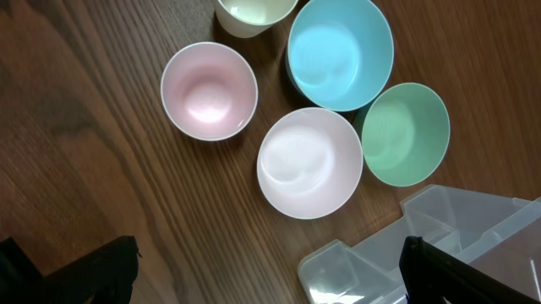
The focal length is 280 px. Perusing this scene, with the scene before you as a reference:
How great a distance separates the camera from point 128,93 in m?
0.28

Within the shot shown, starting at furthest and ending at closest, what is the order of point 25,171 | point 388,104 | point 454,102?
point 454,102, point 388,104, point 25,171

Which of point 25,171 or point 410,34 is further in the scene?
point 410,34

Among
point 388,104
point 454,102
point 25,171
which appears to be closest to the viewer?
point 25,171

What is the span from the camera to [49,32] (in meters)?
0.26

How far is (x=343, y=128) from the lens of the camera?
29.9 centimetres

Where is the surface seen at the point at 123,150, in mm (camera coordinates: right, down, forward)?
(-154, -2, 285)

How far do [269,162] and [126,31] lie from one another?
0.20 meters

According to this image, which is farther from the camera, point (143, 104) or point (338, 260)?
point (338, 260)

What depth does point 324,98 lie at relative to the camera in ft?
1.06

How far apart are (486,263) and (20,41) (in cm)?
60.2

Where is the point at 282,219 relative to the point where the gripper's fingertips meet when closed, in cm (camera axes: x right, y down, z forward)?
(1.5, 4.9, 24.4)

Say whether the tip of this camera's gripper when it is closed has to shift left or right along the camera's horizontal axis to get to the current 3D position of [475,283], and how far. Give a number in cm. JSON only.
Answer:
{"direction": "right", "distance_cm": 4.8}

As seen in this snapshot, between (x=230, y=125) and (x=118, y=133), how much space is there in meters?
0.12

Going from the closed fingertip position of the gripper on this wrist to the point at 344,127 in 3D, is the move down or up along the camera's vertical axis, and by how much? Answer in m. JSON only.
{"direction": "up", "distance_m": 0.060}

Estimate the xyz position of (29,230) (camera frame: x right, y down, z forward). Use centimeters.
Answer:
(-24.5, 7.9, 27.5)

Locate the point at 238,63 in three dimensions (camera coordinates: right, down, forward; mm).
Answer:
(-27, -75, 231)

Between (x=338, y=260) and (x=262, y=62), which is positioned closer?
(x=262, y=62)

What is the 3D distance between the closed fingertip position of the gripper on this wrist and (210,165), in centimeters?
22.4

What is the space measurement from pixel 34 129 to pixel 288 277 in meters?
0.32

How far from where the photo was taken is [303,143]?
1.075 feet

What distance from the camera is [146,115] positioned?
0.936ft

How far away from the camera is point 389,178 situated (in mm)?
338

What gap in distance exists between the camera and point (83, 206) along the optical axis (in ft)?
0.93

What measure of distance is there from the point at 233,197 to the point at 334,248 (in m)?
0.15

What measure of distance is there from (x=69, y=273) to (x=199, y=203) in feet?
0.82

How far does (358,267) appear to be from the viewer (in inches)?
12.20
